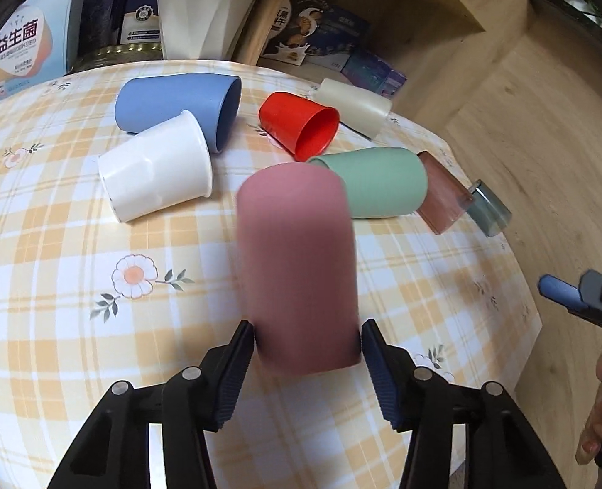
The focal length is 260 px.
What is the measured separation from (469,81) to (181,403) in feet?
2.42

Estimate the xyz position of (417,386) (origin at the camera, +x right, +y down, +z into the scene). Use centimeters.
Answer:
(3.8, 4.6, 6.8)

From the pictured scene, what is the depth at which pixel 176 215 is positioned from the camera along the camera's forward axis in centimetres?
16.5

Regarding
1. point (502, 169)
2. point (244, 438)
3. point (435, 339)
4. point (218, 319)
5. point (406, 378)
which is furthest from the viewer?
point (502, 169)

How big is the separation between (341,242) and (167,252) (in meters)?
0.11

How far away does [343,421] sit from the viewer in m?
0.13

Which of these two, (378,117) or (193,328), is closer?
(193,328)

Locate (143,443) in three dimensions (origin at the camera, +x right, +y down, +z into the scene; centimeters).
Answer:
(-5.1, 6.2, 5.1)

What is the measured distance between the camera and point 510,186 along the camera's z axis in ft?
1.43

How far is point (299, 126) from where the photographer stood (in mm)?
212

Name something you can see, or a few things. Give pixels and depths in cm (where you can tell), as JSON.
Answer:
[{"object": "checked tablecloth", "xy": [59, 253]}, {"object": "pink cup", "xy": [298, 265], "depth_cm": 11.2}]

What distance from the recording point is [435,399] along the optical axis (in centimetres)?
6.0

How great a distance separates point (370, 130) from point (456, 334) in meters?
0.29

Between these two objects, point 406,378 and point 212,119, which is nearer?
point 406,378

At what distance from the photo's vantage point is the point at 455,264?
28.0 cm

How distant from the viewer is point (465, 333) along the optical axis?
0.22 meters

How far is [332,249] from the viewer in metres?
0.12

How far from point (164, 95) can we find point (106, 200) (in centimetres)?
9.1
